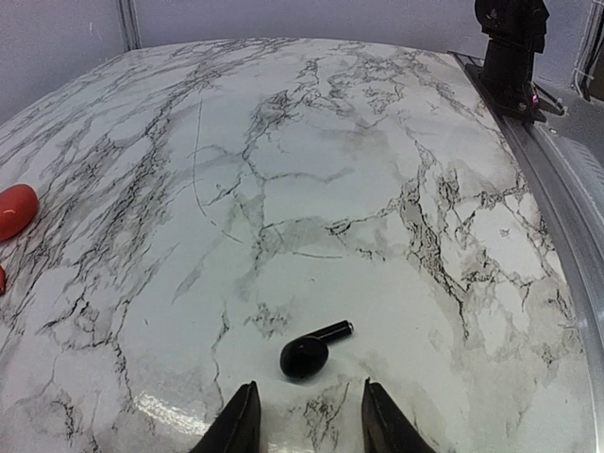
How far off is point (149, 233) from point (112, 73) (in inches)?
18.31

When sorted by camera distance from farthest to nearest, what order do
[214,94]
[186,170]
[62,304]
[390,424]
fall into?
[214,94]
[186,170]
[62,304]
[390,424]

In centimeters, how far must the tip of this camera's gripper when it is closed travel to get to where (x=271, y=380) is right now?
1.9

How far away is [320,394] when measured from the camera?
0.102 m

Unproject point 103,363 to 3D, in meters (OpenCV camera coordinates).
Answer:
(-0.084, 0.053, 0.104)

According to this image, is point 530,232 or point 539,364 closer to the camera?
point 539,364

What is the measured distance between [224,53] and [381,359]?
19.65 inches

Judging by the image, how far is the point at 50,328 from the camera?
11.3 centimetres

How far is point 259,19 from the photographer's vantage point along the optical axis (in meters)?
0.550

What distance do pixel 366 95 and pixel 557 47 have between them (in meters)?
0.501

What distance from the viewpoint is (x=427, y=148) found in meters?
0.217

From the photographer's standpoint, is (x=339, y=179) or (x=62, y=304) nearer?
(x=62, y=304)

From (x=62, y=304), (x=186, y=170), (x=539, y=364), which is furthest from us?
(x=186, y=170)

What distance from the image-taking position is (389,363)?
0.357 feet

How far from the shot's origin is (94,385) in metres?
0.097

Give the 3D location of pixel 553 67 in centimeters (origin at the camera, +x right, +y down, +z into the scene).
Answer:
(48.7, -32.8, 44.3)

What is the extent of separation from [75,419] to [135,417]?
28mm

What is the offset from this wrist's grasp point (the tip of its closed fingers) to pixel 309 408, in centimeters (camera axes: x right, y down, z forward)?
(-0.1, 0.7, 0.5)

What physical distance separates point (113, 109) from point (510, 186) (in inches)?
15.37

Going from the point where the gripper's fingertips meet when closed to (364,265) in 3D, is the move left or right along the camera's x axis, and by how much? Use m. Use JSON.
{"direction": "right", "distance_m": 0.025}

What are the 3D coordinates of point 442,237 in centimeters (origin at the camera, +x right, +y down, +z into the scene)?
(6.9, 0.2, 15.4)

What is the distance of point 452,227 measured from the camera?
0.159 meters

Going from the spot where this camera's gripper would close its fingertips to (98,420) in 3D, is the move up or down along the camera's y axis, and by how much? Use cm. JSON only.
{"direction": "down", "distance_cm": 1.7}

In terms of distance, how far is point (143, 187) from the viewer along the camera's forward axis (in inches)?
7.37

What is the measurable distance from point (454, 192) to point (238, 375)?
15.6 centimetres

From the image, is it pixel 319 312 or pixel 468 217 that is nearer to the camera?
pixel 319 312

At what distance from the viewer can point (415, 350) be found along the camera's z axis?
0.112 m
